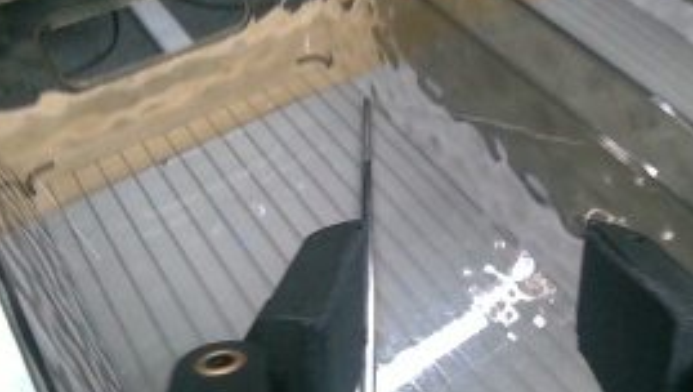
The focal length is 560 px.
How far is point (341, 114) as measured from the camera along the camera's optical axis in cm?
27.3

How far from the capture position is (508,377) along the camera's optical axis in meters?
0.19

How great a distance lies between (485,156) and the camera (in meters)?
0.21

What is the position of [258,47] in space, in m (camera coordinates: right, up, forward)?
(-0.040, 0.070, 0.277)

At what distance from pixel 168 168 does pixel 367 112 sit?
92 millimetres

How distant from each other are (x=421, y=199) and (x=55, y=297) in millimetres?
137

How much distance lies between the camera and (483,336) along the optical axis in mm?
200

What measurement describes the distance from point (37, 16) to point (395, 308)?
16.8cm

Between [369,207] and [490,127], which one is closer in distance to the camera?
[490,127]

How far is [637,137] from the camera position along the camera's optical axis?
0.576 ft

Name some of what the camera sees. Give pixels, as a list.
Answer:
- thin metal chopstick [369,217]

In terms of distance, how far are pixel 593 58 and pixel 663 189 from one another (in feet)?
0.18

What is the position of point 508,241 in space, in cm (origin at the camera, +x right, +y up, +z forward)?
(6.7, -1.8, 22.3)

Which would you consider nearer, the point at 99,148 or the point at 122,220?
the point at 122,220

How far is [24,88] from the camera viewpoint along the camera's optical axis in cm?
23.6

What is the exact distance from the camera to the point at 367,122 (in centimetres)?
26.7

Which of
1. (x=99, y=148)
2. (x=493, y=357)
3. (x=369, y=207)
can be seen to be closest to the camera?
(x=493, y=357)

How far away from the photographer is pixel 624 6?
323 mm
